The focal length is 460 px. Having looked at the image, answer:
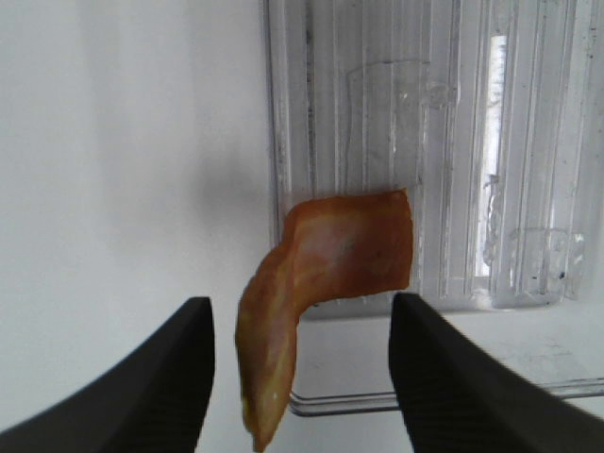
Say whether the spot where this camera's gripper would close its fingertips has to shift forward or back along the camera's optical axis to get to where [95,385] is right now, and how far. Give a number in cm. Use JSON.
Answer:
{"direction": "back", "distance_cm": 4.3}

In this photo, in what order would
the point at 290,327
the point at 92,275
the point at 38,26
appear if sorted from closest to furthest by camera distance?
1. the point at 290,327
2. the point at 38,26
3. the point at 92,275

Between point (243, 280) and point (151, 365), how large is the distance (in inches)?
4.29

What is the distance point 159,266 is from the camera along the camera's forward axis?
188 mm

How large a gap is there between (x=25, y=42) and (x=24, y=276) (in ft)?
0.288

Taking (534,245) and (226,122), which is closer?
(226,122)

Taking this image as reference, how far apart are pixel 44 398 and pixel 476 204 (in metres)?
0.197

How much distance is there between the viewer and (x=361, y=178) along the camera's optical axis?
18.7 cm

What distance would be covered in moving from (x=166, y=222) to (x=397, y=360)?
0.109 metres

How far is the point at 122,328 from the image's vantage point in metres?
0.193

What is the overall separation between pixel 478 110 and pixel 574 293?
0.094 metres

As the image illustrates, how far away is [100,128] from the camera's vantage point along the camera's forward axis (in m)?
0.174

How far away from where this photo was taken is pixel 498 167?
0.190 meters

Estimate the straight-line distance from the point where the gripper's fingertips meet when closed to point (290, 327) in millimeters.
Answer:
17

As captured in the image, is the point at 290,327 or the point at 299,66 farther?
the point at 299,66

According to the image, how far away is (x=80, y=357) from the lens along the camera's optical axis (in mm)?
194

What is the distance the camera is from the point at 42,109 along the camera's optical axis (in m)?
0.171

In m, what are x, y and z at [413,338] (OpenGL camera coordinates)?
(0.024, -0.028, -0.100)

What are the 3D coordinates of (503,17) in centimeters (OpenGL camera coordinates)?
(7.7, 7.1, -17.7)

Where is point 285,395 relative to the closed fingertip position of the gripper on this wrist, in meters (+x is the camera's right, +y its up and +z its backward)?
(-0.004, -0.020, -0.008)

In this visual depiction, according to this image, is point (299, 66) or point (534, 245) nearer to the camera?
point (299, 66)

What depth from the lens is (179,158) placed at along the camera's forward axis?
17.9cm

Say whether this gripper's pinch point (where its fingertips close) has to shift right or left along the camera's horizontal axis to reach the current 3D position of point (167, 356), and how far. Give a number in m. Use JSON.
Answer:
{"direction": "left", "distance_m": 0.025}

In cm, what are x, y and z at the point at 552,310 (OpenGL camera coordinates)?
(11.2, -4.6, -20.8)

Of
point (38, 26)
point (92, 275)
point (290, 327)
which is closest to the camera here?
point (290, 327)

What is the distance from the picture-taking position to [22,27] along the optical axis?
164mm

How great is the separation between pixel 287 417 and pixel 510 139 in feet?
0.500
